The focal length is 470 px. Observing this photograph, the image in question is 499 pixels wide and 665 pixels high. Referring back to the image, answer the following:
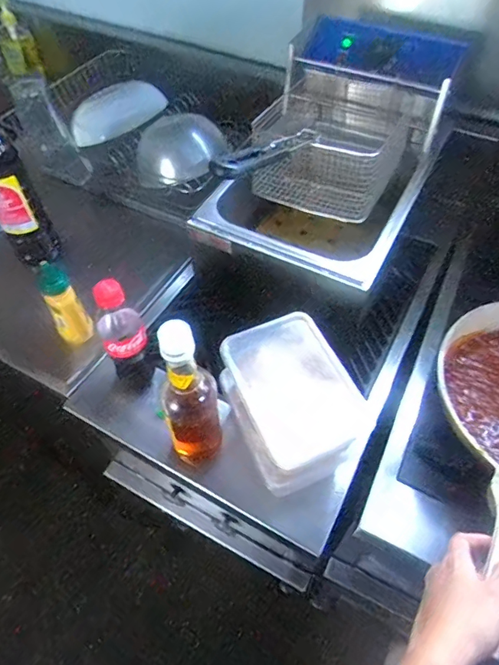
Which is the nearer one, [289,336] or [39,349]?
[289,336]

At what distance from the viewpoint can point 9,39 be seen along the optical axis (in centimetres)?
112.1

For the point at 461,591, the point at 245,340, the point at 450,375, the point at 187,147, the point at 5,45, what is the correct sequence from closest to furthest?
the point at 461,591 → the point at 245,340 → the point at 450,375 → the point at 187,147 → the point at 5,45

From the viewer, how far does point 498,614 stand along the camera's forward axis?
0.361 metres

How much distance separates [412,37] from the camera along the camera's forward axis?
737mm

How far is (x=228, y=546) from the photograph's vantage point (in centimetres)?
77.1

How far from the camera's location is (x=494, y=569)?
0.390 metres

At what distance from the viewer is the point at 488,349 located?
647 millimetres

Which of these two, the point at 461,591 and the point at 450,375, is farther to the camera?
the point at 450,375

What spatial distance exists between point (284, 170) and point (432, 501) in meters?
0.465

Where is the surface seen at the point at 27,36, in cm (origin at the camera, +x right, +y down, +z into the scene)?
(-54.0, -72.2, 112.9)

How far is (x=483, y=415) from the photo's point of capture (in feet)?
1.952

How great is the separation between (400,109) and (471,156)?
0.215 metres

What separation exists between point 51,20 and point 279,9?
576 millimetres

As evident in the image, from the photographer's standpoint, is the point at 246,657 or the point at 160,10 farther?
the point at 160,10

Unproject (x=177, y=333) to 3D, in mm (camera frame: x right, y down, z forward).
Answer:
(-68, 1, 443)

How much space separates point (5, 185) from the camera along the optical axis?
71.2 centimetres

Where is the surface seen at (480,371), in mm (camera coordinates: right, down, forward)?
(313, 52, 629)

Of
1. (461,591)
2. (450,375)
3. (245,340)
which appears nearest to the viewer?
(461,591)

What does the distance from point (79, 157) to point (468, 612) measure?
35.46 inches

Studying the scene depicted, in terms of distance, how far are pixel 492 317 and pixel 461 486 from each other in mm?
237

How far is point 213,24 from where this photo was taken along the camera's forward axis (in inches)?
45.43

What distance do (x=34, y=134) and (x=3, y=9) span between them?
1.491ft
